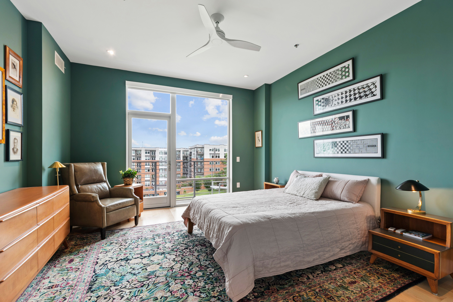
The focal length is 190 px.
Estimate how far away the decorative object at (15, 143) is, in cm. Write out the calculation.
Opposite edges: (14, 130), (14, 161)
True size ≈ 35.9 cm
Size in pixels = 161 − 130 = 31 px
Distance = focal length × true size ÷ size in pixels = 190 × 35.9 ÷ 31 = 220.0 cm
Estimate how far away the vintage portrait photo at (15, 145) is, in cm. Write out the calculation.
Opposite edges: (13, 130), (13, 161)
True size ≈ 36.1 cm
Size in pixels = 161 − 130 = 31 px
Distance = focal length × true size ÷ size in pixels = 190 × 36.1 ÷ 31 = 221.3 cm
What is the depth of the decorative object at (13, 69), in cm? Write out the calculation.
Opposite edges: (5, 45), (21, 88)
True size ≈ 57.7 cm
Size in pixels = √((21 − 5)² + (88 − 45)²) = 46 px
Distance = focal length × true size ÷ size in pixels = 190 × 57.7 ÷ 46 = 238.3 cm
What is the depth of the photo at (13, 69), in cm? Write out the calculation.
Opposite edges: (5, 45), (21, 88)
True size ≈ 57.8 cm
Size in pixels = √((21 − 5)² + (88 − 45)²) = 46 px
Distance = focal length × true size ÷ size in pixels = 190 × 57.8 ÷ 46 = 238.7 cm
